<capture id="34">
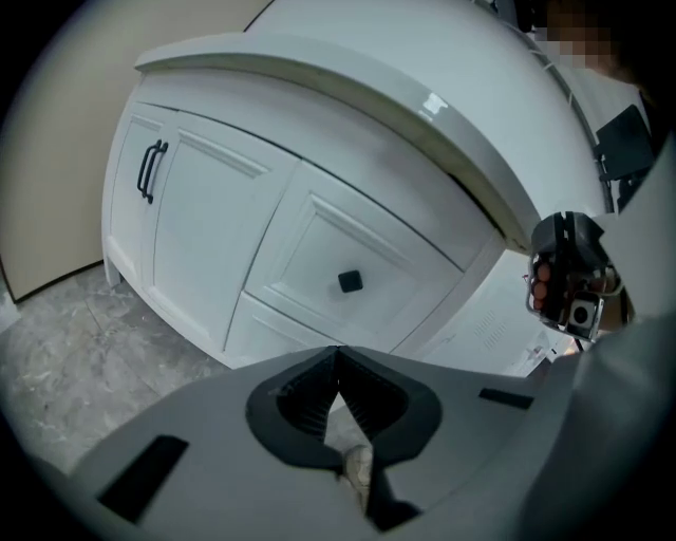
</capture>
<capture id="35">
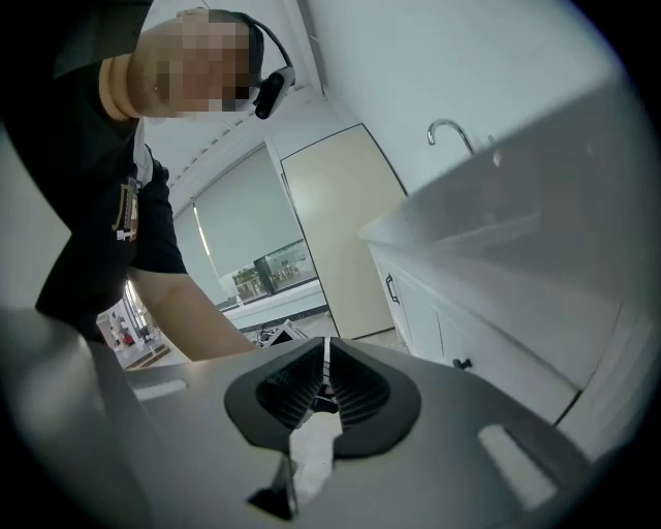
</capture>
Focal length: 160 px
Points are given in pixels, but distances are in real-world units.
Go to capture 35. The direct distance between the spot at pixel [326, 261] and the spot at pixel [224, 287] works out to 86 in.
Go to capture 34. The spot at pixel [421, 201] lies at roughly 7 in from the camera.
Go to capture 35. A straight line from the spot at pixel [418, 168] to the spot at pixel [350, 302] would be 41 in long.
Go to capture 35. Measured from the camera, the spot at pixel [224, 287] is 95 in away.
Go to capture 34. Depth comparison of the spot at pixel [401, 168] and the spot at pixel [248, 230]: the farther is the spot at pixel [248, 230].
